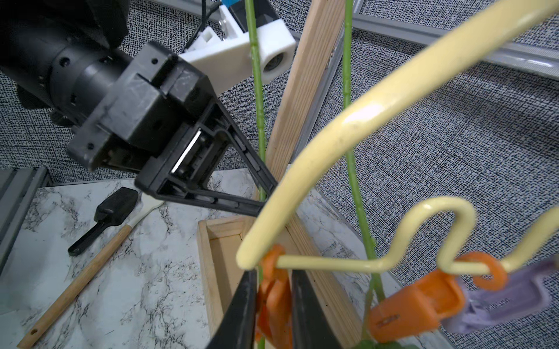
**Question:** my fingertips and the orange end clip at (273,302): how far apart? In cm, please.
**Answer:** 1.4

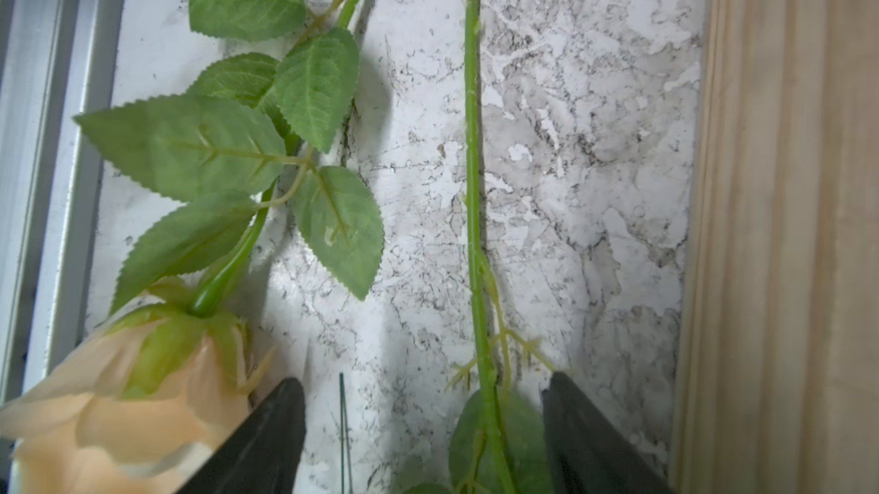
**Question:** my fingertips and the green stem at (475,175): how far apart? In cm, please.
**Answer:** 8.0

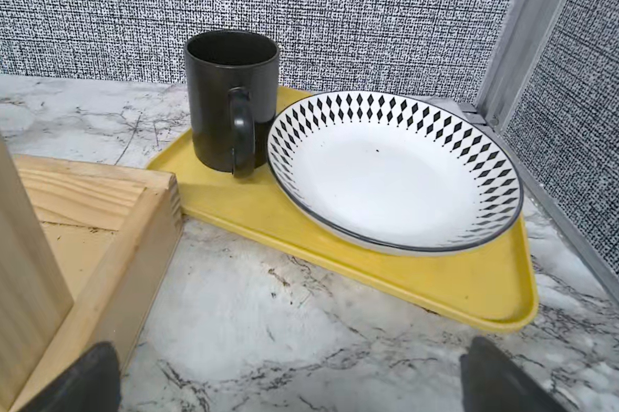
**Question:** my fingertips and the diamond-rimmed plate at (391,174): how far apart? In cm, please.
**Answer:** 23.9

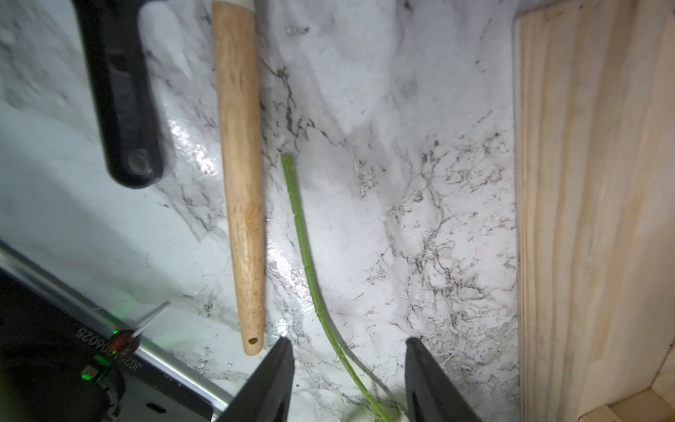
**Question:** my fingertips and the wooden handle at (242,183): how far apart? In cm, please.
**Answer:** 8.2

